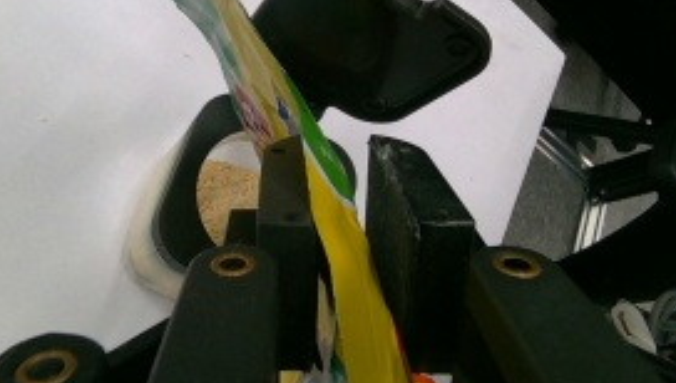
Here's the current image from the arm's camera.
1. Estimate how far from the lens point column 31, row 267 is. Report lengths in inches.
Around 9.1 inches.
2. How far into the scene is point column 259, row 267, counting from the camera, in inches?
I'd estimate 2.9 inches.
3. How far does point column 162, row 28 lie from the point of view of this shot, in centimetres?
Around 29.2 centimetres.
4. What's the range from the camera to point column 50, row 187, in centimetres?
Somewhere near 24.4 centimetres.
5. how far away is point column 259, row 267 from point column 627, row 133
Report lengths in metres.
Roughly 1.495 metres in a straight line.
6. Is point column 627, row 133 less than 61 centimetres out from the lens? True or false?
false
